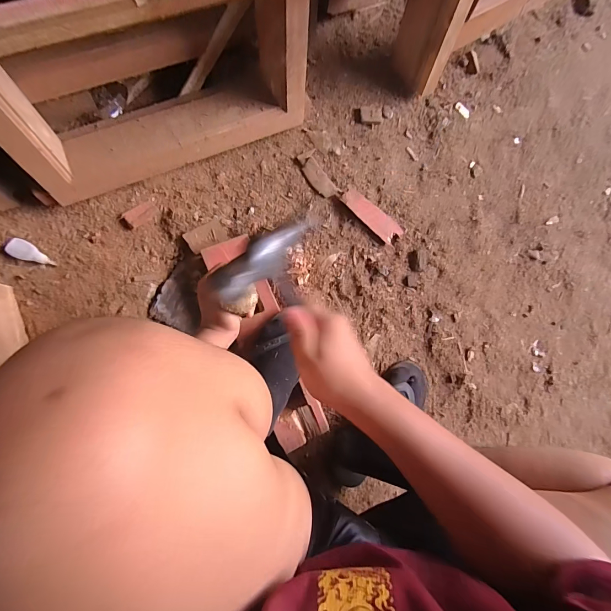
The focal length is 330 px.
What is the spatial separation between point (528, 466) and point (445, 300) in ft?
1.220

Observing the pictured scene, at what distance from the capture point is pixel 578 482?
17.23 inches

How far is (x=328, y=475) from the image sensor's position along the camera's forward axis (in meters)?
0.643

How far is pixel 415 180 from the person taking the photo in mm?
775

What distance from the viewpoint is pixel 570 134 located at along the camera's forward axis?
33.21 inches

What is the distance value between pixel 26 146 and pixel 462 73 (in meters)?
0.910

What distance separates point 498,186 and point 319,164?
44.7 centimetres

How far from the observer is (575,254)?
2.675ft

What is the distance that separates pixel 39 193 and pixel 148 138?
0.210 meters

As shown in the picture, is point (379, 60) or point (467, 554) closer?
point (467, 554)

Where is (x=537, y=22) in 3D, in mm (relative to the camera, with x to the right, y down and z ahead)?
(591, -720, 847)

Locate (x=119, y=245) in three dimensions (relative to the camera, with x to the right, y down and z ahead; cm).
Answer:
(-36.2, -11.6, 64.8)

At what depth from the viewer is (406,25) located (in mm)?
671

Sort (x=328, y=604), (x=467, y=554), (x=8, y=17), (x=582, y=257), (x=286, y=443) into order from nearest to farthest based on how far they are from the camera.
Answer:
1. (x=328, y=604)
2. (x=467, y=554)
3. (x=8, y=17)
4. (x=286, y=443)
5. (x=582, y=257)

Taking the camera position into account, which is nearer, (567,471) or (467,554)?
(467,554)

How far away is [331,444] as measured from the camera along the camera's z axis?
2.147 ft

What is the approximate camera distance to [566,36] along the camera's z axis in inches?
33.60

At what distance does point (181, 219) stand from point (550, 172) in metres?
0.891

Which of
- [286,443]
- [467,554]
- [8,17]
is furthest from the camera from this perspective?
[286,443]

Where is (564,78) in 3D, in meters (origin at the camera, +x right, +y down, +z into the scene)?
(0.649, -0.569, 0.835)

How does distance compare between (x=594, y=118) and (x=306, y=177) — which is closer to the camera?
(x=306, y=177)

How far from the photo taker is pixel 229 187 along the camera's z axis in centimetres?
69.7

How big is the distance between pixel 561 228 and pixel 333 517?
85.9 cm
